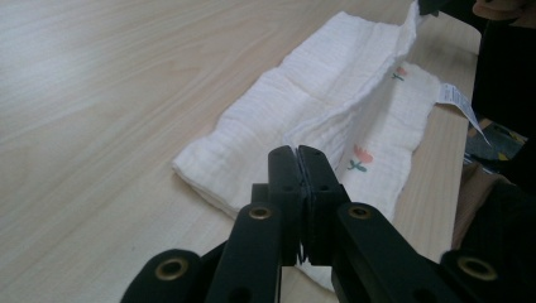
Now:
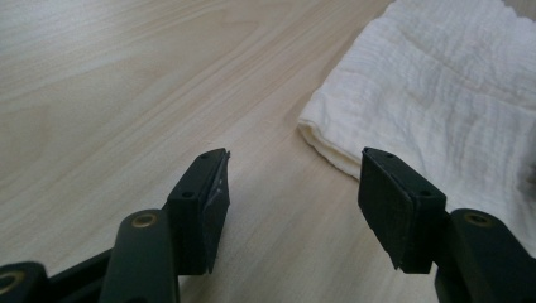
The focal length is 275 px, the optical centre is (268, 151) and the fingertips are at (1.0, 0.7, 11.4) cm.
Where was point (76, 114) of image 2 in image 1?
[51, 151]
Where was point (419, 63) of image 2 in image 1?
[301, 106]
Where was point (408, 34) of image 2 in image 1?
[294, 80]
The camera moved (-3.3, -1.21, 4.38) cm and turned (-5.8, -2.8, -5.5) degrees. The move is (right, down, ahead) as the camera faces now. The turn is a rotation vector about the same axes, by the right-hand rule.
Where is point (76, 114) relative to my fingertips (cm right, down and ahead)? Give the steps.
In image 1: (51, 151)
Lens distortion: small
Corrected for the turn = (51, 151) rotated by (5.8, 2.8, 5.5) degrees = (73, 104)
Parallax in y = 104 - 114 = -10 px
Pixels from centre = 104 - 151 = -47 px
Depth = (focal length * move down - pixels from centre * move ahead) / parallax = (275 * (-1.21) - (-47) * 4.38) / (-10) = (-332.75 - (-205.86)) / (-10) = -126.89 / (-10) = 12.7 cm
Right of the camera = (x - centre x) * depth / focal length = (76 - 268) * 12.7 / 275 = -8.9 cm
Down from the camera = (y - centre y) * depth / focal length = (114 - 151) * 12.7 / 275 = -1.7 cm
From the fingertips = (right, down, depth) - fingertips = (-8.9, -1.7, 12.7) - (1.0, 0.7, 11.4) = (-9.9, -2.4, 1.3) cm
Would closing now pinch that exact spot? no
